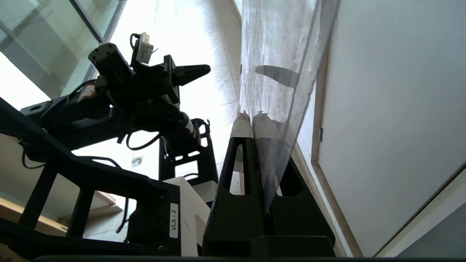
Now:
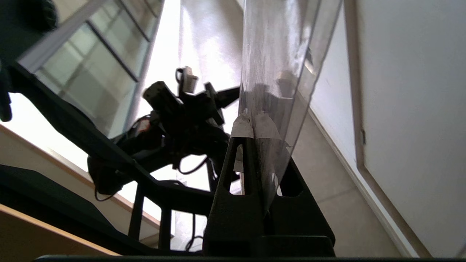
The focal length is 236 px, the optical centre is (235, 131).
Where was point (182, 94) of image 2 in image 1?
[135, 63]
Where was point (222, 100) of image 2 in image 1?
[179, 77]
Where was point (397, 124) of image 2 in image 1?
[350, 127]
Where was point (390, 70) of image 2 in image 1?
[353, 74]
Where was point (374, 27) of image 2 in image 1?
[345, 29]
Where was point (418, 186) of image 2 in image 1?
[359, 186]
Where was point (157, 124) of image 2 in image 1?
[104, 91]
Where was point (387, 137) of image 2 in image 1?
[340, 137]
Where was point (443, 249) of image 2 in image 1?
[368, 242]
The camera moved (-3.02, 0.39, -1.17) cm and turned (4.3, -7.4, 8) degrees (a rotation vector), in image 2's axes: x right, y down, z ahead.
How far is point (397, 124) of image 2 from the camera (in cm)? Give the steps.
In image 1: (350, 127)
Lens distortion: small
With the camera's turn undone = (350, 127) rotated by (-4.3, 7.4, -8) degrees = (390, 126)
Parallax in x = 390 − 397 = -7 px, too small to triangulate
Estimated depth ≈ 67.9 cm
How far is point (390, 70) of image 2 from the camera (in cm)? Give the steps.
In image 1: (353, 74)
Lens distortion: small
With the camera's turn undone = (353, 74) rotated by (-4.3, 7.4, -8) degrees = (382, 70)
Parallax in x = 382 − 390 = -8 px, too small to triangulate
Estimated depth ≈ 60.0 cm
